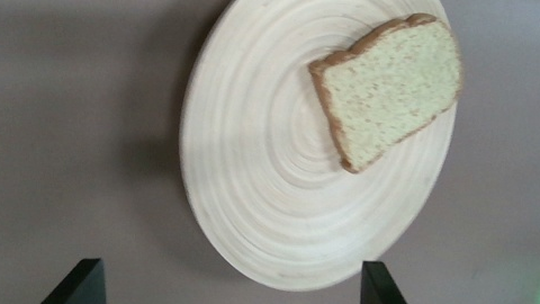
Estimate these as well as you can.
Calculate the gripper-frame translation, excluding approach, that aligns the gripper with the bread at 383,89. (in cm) right: 12.4; up: 7.1
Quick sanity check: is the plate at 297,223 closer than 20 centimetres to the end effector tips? no
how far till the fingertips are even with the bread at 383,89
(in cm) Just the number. 24.7
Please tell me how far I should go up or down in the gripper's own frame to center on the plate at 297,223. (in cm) down: 5.4
